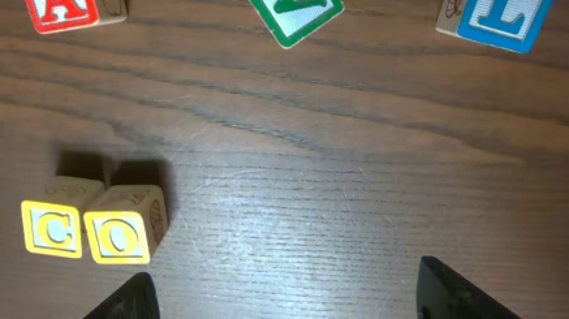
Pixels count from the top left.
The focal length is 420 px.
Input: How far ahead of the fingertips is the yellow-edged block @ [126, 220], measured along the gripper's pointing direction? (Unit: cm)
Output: The axial distance from the jaws to the yellow-edged block @ [126, 220] is 9.7 cm.
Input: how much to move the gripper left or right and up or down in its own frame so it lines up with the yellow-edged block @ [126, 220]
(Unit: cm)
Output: To line the gripper up with the yellow-edged block @ [126, 220] in its own frame, it should move 7.2 cm left and 4.6 cm down.
